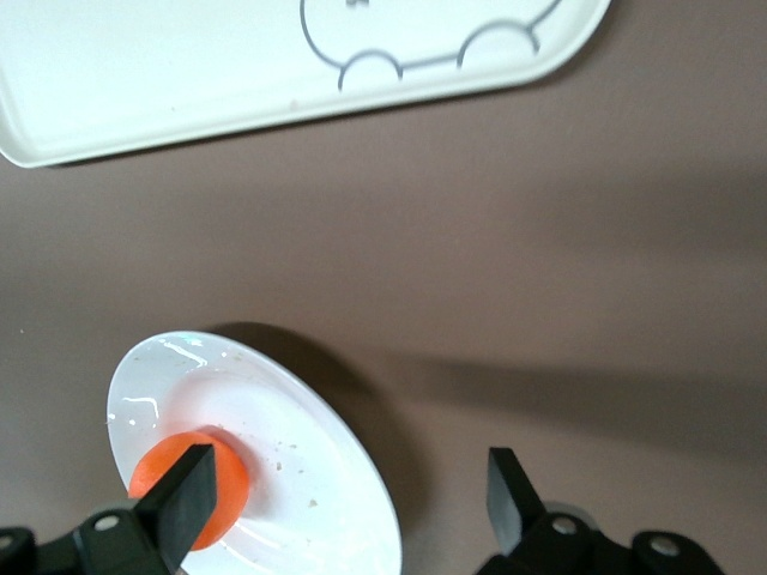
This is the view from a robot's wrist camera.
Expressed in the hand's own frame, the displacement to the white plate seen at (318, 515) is 0.034 meters to the left, 0.108 meters down and 0.133 meters forward.
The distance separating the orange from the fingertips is 0.180 meters.
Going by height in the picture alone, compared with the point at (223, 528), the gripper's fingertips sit higher.
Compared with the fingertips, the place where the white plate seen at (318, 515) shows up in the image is lower.
